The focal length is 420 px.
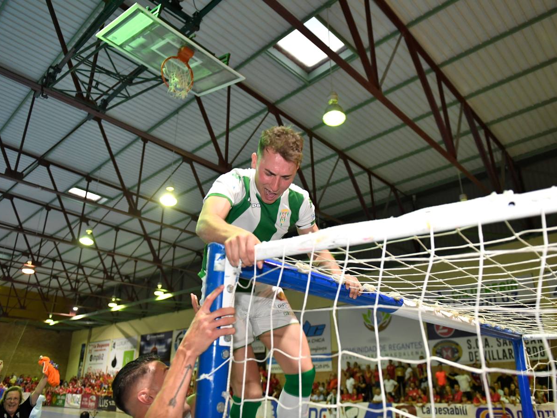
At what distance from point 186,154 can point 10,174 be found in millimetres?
4518

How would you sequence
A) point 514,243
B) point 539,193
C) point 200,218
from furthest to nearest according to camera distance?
point 514,243 > point 200,218 > point 539,193

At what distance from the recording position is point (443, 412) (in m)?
10.1

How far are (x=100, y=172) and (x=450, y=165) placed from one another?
38.6ft

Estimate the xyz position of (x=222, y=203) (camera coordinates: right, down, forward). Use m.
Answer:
(-0.35, -0.03, 2.60)

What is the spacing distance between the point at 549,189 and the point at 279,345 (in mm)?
1910

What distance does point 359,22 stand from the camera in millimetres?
8545

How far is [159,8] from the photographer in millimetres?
6362

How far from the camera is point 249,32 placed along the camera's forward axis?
29.2 feet

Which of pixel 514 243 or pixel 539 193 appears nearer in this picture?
pixel 539 193

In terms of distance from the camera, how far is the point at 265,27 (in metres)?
8.76

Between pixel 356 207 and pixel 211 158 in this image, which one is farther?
pixel 356 207

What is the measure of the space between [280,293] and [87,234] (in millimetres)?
13681

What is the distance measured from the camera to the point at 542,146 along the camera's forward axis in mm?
12057

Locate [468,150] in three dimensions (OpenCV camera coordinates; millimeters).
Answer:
(5618, -1739, 12348)

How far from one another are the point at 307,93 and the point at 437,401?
28.5 ft

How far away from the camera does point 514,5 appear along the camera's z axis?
788 centimetres

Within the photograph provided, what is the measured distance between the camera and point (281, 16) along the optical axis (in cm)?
847

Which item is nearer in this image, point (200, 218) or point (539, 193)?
point (539, 193)

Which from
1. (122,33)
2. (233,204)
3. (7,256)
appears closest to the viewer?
(233,204)

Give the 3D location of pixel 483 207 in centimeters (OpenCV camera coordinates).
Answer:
(76, -1, 155)

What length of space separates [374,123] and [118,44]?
7.15m

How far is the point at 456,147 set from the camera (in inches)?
411
